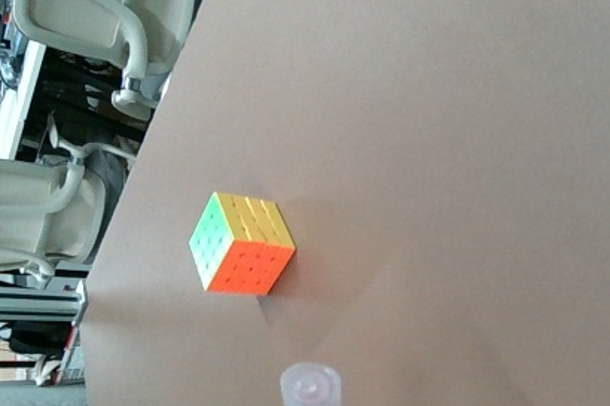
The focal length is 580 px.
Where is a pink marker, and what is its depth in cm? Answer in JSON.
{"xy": [310, 384], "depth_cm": 15.4}
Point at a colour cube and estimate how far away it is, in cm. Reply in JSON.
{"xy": [241, 243], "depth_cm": 45.4}
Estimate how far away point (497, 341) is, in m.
0.321
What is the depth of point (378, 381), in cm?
39.3
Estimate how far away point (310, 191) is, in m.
0.479
